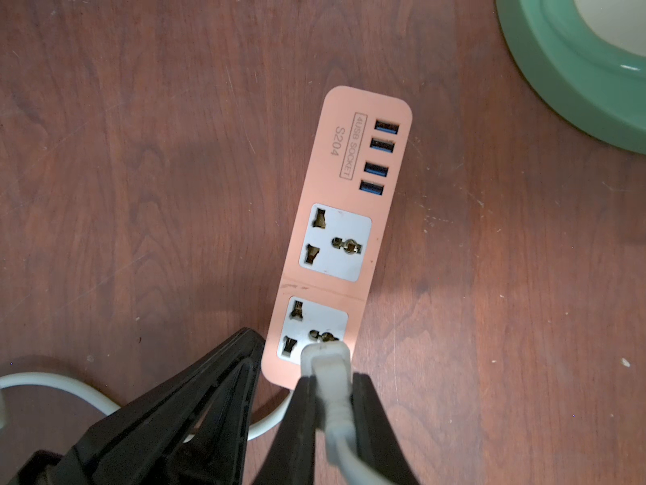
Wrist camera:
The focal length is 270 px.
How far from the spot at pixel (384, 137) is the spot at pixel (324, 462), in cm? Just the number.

20

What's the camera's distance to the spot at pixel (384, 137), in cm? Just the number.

17

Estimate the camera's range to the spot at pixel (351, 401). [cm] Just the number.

8

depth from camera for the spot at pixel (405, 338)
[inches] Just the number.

7

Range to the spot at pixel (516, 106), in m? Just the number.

0.17

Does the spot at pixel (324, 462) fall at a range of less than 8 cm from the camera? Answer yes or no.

no

